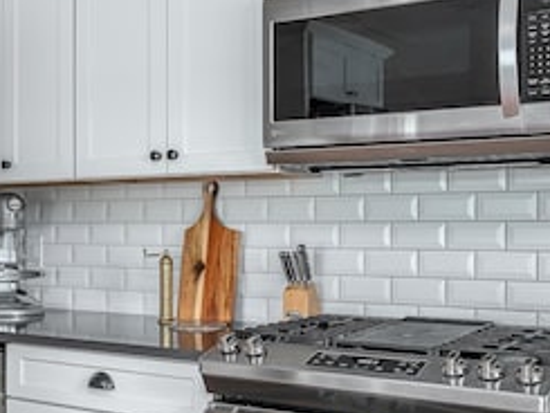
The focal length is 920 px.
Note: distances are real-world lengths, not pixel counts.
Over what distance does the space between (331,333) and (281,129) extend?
54 centimetres

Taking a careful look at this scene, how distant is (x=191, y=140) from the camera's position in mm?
2701

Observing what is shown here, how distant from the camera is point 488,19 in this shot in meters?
2.22

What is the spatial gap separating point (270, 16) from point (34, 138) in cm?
98

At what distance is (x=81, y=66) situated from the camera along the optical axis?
2898mm

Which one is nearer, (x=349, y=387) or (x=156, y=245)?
(x=349, y=387)

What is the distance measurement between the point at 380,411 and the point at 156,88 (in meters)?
1.25

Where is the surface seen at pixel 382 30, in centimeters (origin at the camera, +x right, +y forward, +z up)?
(25, 234, 43)

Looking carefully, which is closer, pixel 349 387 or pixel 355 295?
pixel 349 387

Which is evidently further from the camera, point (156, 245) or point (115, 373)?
point (156, 245)

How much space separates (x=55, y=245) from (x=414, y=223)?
1.36 m

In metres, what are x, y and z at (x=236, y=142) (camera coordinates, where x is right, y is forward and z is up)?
(-0.11, 2.62, 0.18)

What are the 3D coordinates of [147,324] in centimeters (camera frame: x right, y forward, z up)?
(-40, 286, -37)

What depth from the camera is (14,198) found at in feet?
10.4

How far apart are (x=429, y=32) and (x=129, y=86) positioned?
38.0 inches

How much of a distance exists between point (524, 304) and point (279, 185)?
78 centimetres

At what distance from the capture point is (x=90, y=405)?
8.06 feet

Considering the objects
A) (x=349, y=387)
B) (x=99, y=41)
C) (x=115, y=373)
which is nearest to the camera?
(x=349, y=387)

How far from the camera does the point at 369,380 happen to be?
1.96 m

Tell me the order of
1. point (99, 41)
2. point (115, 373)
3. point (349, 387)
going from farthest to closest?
1. point (99, 41)
2. point (115, 373)
3. point (349, 387)

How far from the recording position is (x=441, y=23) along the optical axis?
7.46ft

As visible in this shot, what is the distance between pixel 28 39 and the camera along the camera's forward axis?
3003mm

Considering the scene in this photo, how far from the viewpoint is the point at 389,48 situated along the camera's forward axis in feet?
7.64
